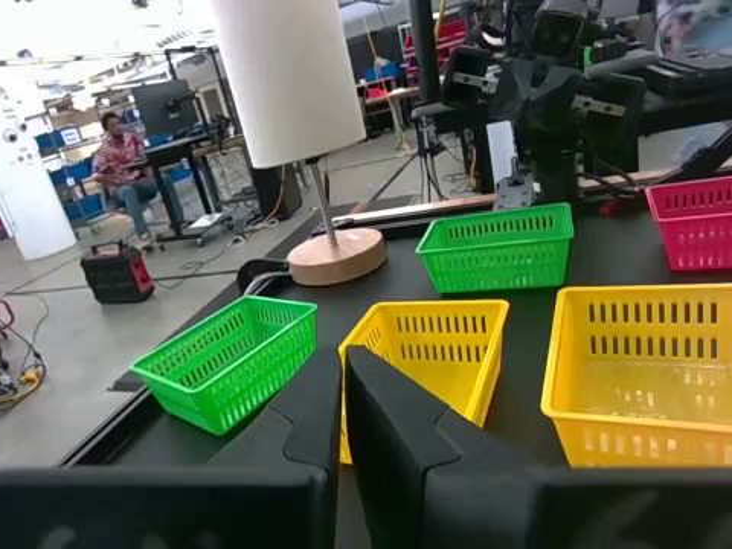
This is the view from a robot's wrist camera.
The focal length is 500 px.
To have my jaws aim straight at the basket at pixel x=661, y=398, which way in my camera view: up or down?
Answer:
Down.
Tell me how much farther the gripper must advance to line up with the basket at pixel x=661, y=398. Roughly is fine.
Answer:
20 centimeters.
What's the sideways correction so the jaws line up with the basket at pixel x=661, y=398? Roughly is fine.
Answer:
24 centimeters right.
